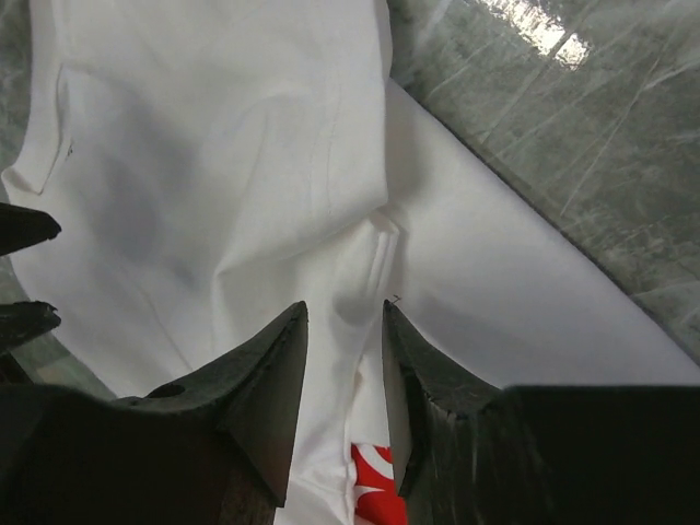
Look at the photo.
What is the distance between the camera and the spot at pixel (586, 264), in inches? Looks like 5.0 in.
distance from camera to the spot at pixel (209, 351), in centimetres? The camera is 23.7 cm from the spot at pixel (209, 351).
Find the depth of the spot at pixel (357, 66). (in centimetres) Roughly 13.4 cm.
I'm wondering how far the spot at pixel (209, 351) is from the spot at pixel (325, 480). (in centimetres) Just about 9.2 cm.
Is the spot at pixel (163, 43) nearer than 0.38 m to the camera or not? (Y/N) Y.
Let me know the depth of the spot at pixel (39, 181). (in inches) About 11.3 in from the camera.
